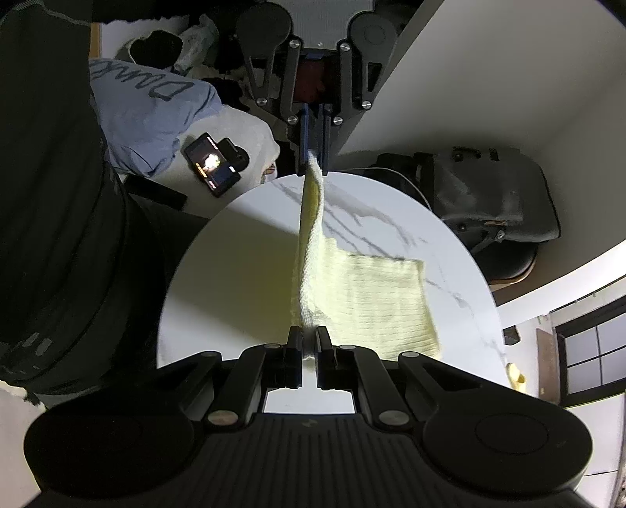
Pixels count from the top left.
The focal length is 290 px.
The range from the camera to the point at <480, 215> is 717 millimeters.
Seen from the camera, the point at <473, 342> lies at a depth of 440 millimeters.
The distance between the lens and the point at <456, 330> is 432 millimeters.
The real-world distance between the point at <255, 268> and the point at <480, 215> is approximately 681 millimeters.
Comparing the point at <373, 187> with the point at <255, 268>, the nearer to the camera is the point at <255, 268>.
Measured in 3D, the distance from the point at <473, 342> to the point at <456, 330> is 53 millimeters.
